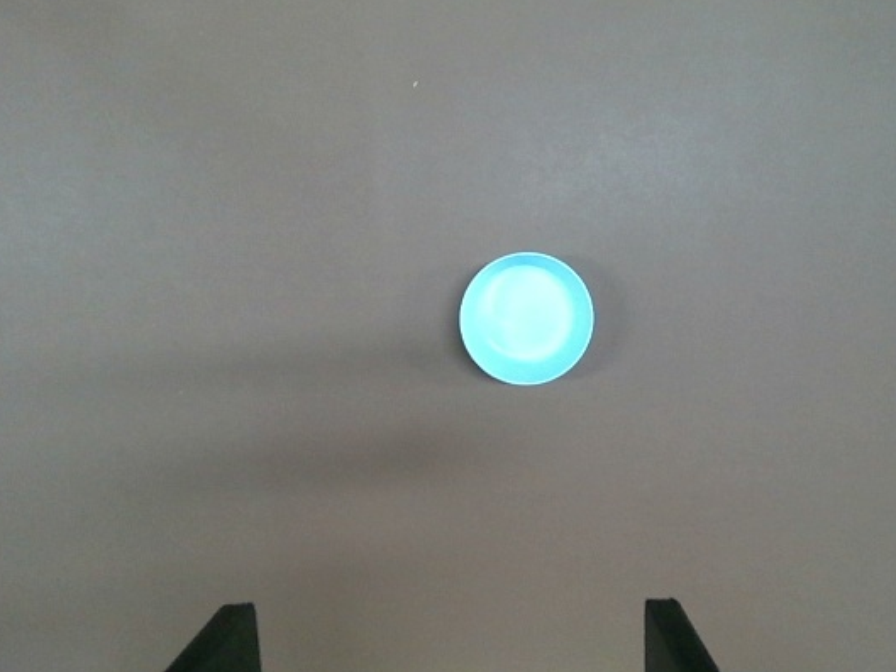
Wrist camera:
the blue bowl @ [527, 303] width (centimetres): 12.1
